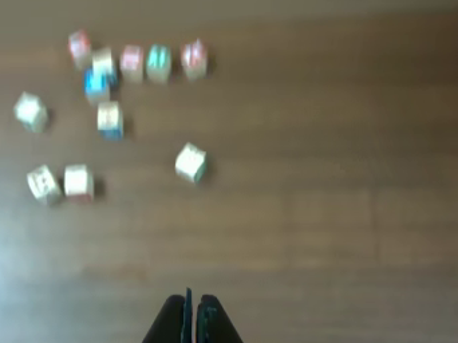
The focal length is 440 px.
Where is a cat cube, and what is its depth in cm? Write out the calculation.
Position in the image: (31, 111)
Endpoints: (19, 99), (44, 125)
Span in the image = sqrt((44 - 19)^2 + (125 - 99)^2) = 36 px
Actual span: about 5.1 cm
Depth = focal length * actual span / span in the image = 440 * 5.1 / 36 = 62.3 cm
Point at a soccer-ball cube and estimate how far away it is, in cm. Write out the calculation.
Position in the image: (160, 62)
Endpoints: (158, 46), (158, 82)
Span in the image = 82 - 46 = 36 px
Actual span: about 5.4 cm
Depth = focal length * actual span / span in the image = 440 * 5.4 / 36 = 66.0 cm
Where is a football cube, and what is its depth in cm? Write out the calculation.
Position in the image: (109, 109)
Endpoints: (110, 102), (110, 138)
Span in the image = 138 - 102 = 36 px
Actual span: about 5.1 cm
Depth = focal length * actual span / span in the image = 440 * 5.1 / 36 = 62.3 cm
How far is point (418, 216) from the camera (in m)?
0.54
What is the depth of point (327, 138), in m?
0.60
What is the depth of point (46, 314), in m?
0.53
